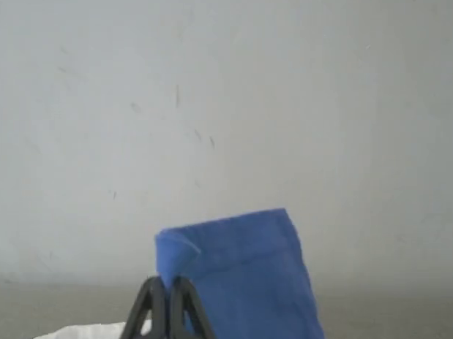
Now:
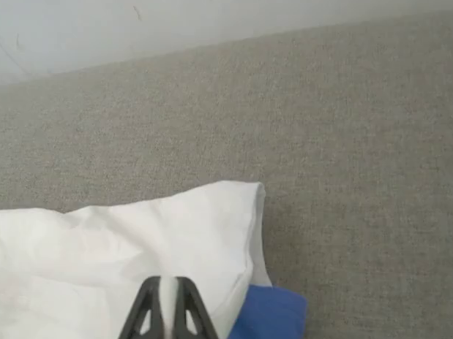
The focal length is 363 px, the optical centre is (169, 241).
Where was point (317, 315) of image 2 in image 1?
out of view
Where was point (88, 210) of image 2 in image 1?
out of view
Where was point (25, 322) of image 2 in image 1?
out of view
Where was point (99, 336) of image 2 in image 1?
out of view
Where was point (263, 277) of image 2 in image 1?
out of view
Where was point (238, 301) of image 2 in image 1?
out of view
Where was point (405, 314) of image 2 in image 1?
out of view
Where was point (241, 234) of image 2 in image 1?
out of view
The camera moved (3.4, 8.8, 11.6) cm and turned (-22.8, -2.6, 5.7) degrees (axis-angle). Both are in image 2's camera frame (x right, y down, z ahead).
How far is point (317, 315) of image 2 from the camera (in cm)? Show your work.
Same point in image 1: out of view, so can't triangulate
Estimated depth ≈ 19.8 cm
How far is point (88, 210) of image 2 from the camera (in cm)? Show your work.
Same point in image 1: out of view, so can't triangulate
Estimated depth ≈ 25.9 cm
